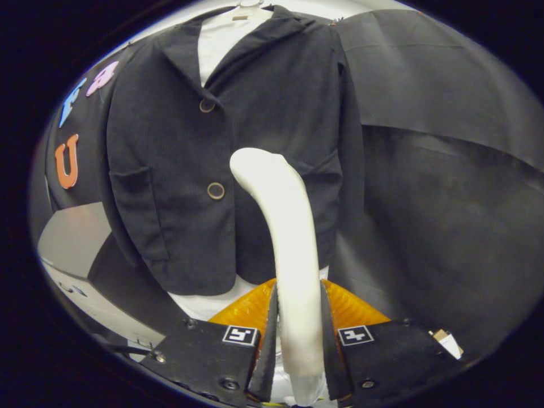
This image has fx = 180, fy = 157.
Operator: Find the difference in distance from the camera, the point at (345, 180) versus the point at (316, 311). No need to be exact. Tell me briefly.
Robot: Close to 20cm.
Operator: The point at (247, 210) is how far from the camera? No need to be exact. Answer in a sentence.
Robot: Its depth is about 25cm.
Operator: In this picture, how far from the camera is the point at (318, 108)? No need to be exact. Answer in a sentence.
Robot: The point at (318, 108) sits about 23cm away.
Operator: Compute the depth of the point at (202, 152) in camera coordinates. No need to be exact. Tell me briefly.
Robot: Estimated at 21cm.
Operator: From where the camera sits, does the point at (364, 128) lie nearer than the point at (172, 253)? Reply YES or NO.
Robot: NO
